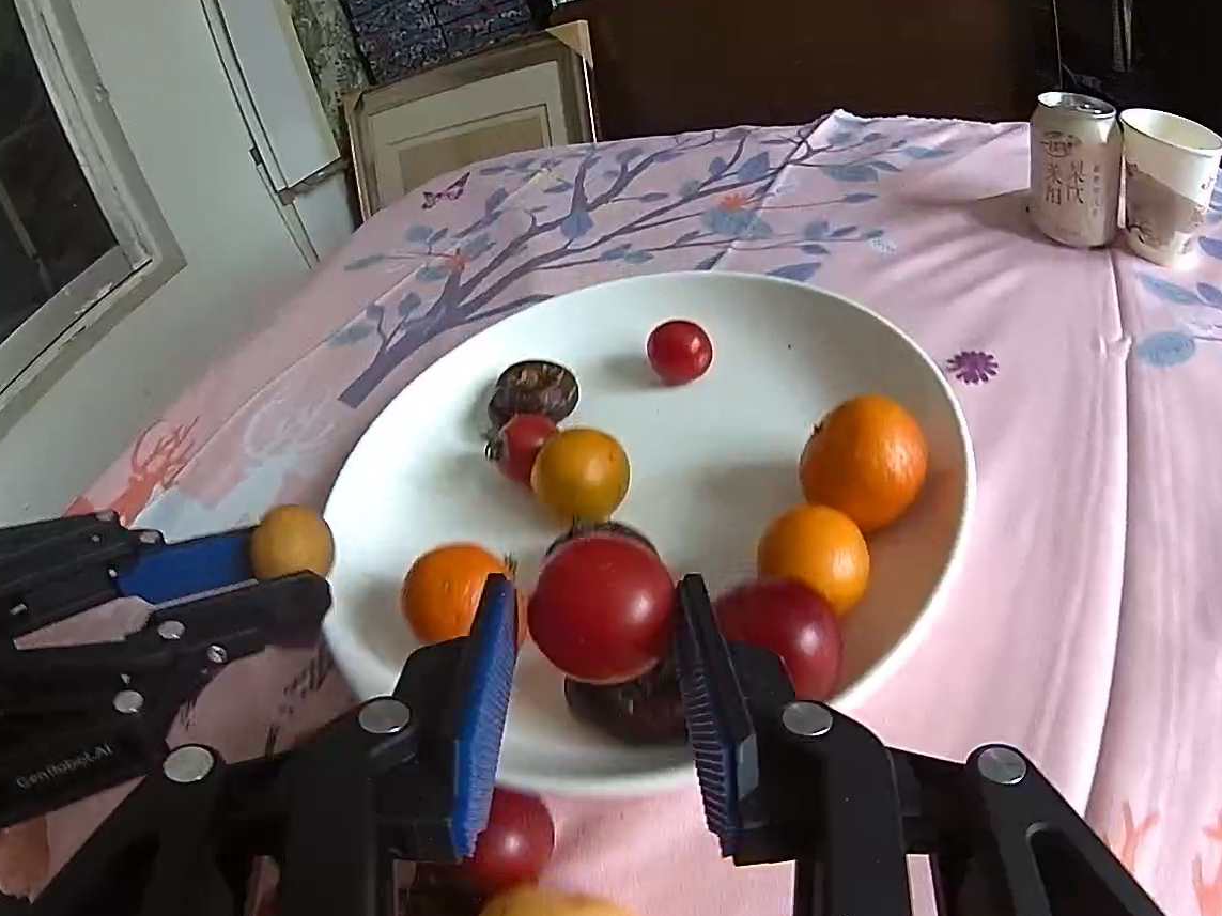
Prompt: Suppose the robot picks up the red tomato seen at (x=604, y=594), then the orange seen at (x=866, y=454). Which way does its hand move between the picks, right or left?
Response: Right.

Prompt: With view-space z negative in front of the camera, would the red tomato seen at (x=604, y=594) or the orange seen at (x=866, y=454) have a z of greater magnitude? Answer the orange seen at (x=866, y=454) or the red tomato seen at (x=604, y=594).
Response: The orange.

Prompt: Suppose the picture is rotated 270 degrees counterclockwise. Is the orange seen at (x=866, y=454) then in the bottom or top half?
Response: Bottom.

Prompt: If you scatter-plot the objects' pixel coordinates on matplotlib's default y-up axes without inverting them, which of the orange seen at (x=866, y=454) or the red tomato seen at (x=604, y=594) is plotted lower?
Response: The orange.

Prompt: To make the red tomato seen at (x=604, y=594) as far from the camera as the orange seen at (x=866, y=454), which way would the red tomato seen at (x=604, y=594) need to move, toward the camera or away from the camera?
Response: Away from the camera.

